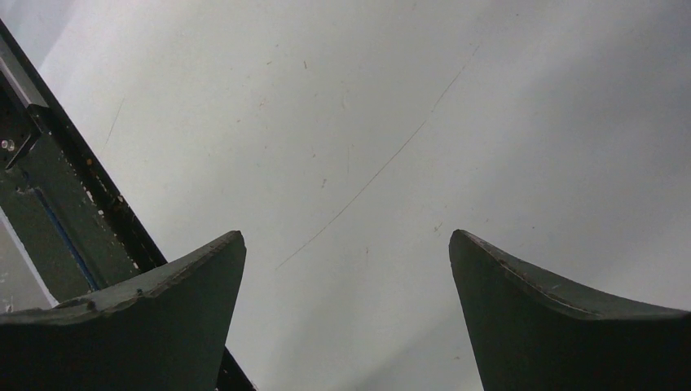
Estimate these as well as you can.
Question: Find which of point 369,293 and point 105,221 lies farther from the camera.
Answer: point 105,221

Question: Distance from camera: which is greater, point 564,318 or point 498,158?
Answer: point 498,158

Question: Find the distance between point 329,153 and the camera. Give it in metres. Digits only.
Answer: 0.314

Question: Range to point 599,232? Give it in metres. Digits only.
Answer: 0.253

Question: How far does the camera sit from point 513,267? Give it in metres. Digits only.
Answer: 0.100

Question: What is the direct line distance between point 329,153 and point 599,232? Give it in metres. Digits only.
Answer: 0.218

